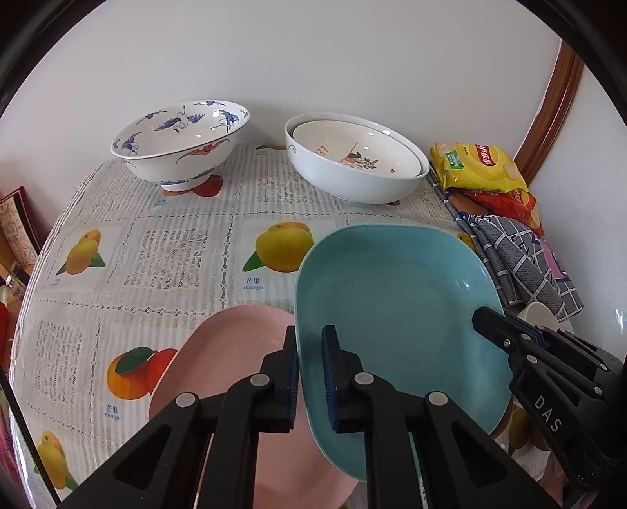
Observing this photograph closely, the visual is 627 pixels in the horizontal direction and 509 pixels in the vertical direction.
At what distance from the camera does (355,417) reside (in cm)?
6.7

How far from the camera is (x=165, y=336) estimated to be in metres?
0.167

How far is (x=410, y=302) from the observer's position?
15.8cm

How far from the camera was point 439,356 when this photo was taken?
141 millimetres

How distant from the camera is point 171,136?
0.276 meters

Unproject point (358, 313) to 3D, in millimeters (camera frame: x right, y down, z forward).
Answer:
(31, 26, 150)

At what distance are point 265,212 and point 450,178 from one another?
302 millimetres

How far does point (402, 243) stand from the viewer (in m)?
0.167

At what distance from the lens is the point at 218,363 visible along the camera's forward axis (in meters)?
0.153

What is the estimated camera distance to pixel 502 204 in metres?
0.333

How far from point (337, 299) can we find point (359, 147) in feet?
0.985

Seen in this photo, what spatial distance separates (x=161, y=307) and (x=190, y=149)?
148 mm

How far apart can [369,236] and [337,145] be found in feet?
0.827

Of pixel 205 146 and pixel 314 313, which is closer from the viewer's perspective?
pixel 314 313

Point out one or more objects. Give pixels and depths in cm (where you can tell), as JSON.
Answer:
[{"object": "blue-and-white crane bowl", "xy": [180, 145]}, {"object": "pink plate", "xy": [227, 372], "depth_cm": 15.2}, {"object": "light blue square plate", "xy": [396, 309], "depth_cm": 15.5}]

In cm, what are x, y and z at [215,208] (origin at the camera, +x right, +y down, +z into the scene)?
(-10.7, -7.3, 25.4)

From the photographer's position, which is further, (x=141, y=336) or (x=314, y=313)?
(x=141, y=336)

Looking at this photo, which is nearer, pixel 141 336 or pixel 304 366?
pixel 304 366
